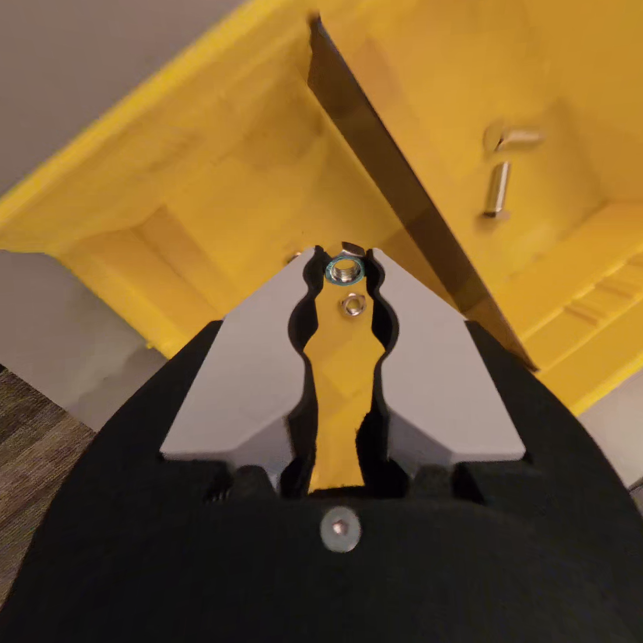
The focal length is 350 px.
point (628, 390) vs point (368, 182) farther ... point (628, 390)
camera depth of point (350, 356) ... 26 cm
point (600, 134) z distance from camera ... 20 cm
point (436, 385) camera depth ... 8 cm
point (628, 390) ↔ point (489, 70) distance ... 29 cm
